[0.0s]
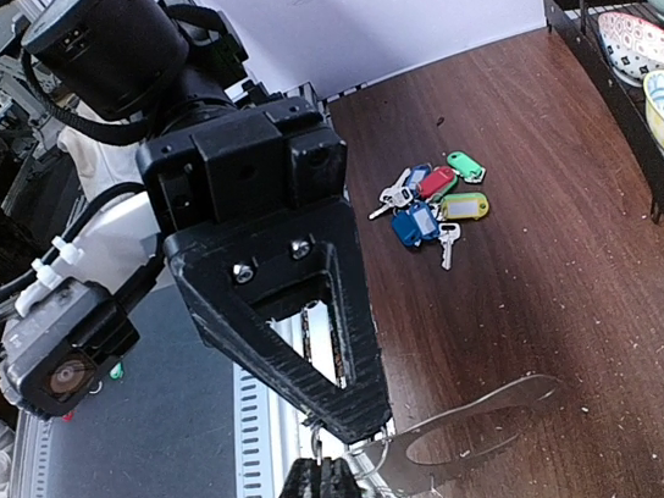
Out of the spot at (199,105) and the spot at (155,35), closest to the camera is the spot at (155,35).
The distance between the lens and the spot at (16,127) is three hundred twenty-eight centimetres.
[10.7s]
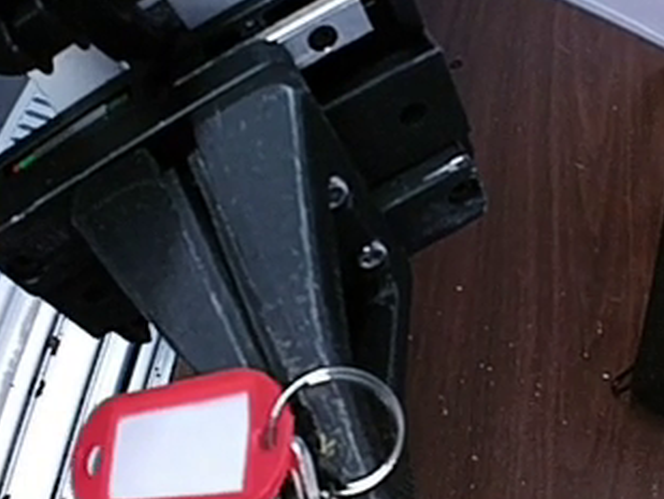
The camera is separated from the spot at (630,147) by fifty-nine centimetres.
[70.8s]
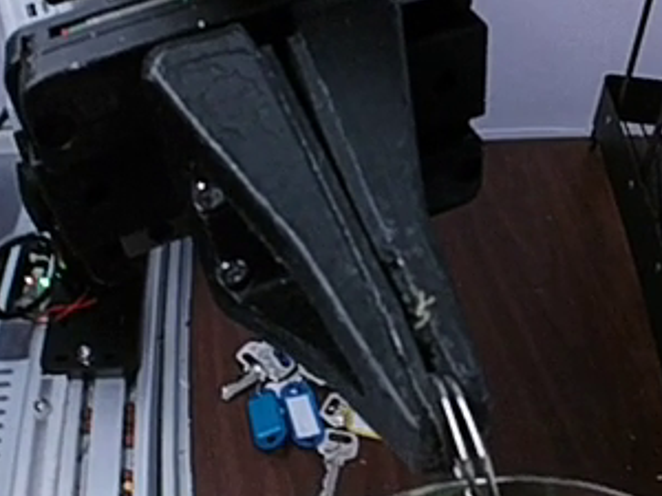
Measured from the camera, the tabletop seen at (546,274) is fifty-six centimetres away.
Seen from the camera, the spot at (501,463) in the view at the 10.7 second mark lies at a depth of forty-four centimetres.
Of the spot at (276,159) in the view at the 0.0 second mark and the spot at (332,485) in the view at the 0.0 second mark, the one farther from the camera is the spot at (276,159) in the view at the 0.0 second mark.
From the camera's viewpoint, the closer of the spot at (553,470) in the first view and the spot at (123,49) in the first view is the spot at (123,49) in the first view.
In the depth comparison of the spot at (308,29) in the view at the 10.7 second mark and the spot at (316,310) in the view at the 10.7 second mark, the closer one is the spot at (316,310) in the view at the 10.7 second mark.
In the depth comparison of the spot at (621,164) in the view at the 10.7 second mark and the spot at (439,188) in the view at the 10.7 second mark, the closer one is the spot at (439,188) in the view at the 10.7 second mark.
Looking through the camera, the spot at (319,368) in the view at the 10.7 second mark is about eleven centimetres away.
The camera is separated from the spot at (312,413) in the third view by forty-seven centimetres.
